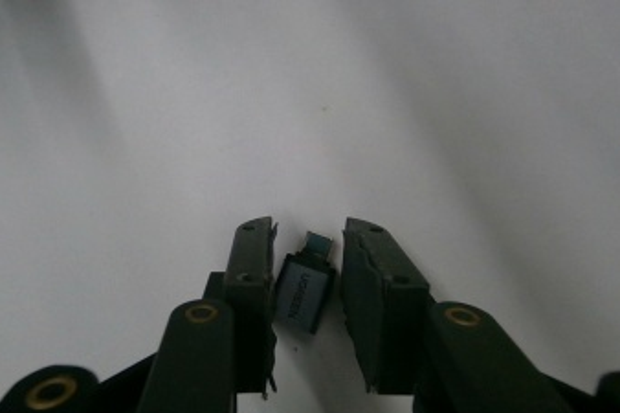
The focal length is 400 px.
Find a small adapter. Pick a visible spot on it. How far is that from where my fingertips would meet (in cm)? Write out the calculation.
Where the fingertips would meet: at (300, 243), depth ~ 11.2 cm
Small adapter: at (305, 279), depth ~ 10.8 cm
Forward = object depth - fingertip depth = 10.8 - 11.2 = -0.4 cm
Right of the fingertips ~ 0.1 cm
Down from the fingertips ~ 1.0 cm
Total distance = sqrt(forward**2 + right**2 + down**2) = sqrt((-0.4)**2 + 0.1**2 + 1.0**2) = 1.1 cm
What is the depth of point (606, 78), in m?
0.123
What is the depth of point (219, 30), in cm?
14.1
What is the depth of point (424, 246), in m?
0.115
